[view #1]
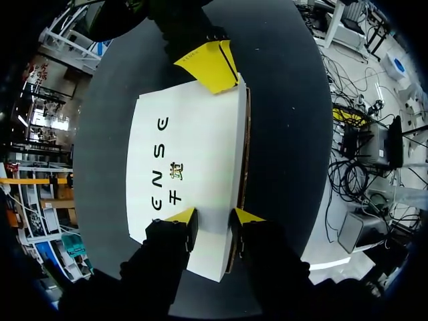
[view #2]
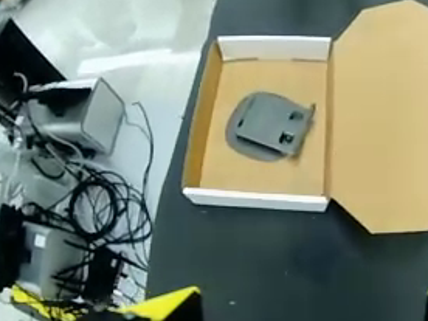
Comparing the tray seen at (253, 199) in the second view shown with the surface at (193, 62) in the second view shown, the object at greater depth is the surface at (193, 62) in the second view shown.
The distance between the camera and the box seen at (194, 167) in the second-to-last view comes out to 0.109 m.
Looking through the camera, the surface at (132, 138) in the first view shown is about 0.148 m away.
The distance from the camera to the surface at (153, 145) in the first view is 0.130 m.
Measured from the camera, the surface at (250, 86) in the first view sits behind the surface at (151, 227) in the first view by 0.081 m.
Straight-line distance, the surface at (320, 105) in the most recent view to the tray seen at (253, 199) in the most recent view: 0.144 m.
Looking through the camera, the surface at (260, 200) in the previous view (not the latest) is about 0.145 m away.
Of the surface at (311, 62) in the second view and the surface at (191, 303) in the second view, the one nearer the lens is the surface at (191, 303) in the second view.
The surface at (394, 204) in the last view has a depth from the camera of 0.238 m.
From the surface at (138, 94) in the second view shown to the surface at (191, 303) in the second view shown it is 1.447 m.
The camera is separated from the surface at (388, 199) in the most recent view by 0.243 m.
